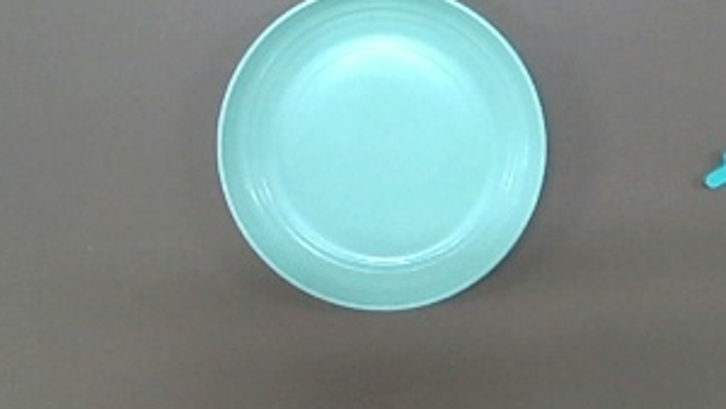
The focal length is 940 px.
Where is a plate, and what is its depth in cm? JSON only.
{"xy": [383, 141], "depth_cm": 58.1}
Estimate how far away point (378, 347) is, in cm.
59.5
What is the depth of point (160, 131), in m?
0.59
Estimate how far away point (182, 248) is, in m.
0.59
